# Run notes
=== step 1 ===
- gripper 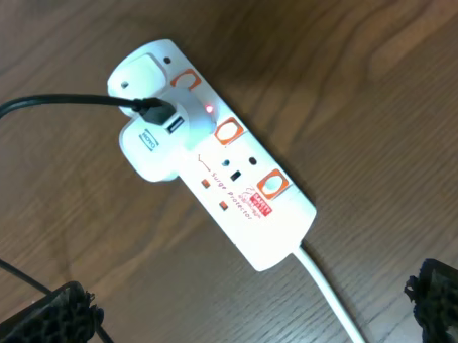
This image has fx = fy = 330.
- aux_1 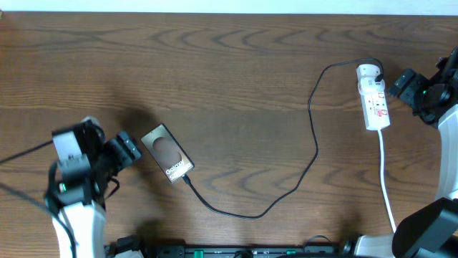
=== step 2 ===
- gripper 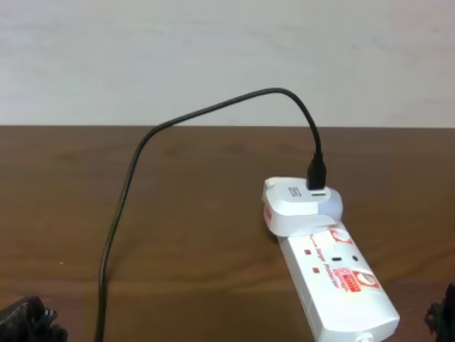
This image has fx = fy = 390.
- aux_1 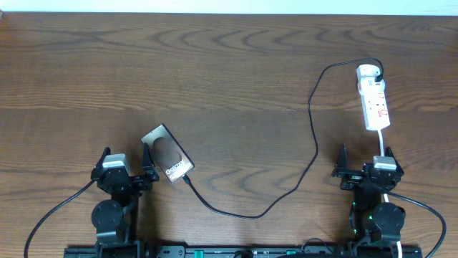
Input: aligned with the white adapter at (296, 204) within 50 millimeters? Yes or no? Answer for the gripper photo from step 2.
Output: no
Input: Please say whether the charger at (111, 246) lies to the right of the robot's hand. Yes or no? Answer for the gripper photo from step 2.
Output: no
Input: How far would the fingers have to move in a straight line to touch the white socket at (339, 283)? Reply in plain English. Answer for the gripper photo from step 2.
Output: Distance from the fingertips to the white socket at (339, 283): 229 millimeters.
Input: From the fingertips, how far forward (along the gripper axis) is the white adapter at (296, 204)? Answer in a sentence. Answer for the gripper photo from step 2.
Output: The forward offset of the white adapter at (296, 204) from the gripper's fingertips along the approach axis is 229 millimeters.
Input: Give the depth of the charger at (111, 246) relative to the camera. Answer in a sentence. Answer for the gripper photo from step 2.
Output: The picture puts the charger at (111, 246) at a depth of 363 millimeters.
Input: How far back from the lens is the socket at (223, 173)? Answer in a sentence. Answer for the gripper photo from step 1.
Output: The socket at (223, 173) has a depth from the camera of 258 millimeters.
